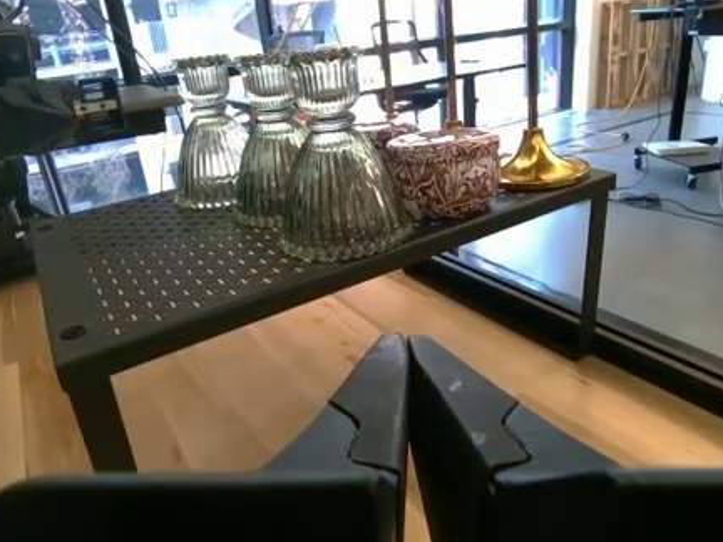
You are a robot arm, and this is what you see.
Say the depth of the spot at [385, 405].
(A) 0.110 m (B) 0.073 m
(B) 0.073 m
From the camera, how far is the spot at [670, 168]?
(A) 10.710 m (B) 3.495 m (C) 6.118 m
(B) 3.495 m
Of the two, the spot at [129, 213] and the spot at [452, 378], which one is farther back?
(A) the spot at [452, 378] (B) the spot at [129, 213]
(B) the spot at [129, 213]
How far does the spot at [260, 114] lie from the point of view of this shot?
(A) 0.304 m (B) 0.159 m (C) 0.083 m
(A) 0.304 m
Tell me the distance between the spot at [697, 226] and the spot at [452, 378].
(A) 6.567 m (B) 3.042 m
(B) 3.042 m
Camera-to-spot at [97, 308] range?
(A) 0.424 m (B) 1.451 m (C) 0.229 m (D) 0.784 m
(C) 0.229 m
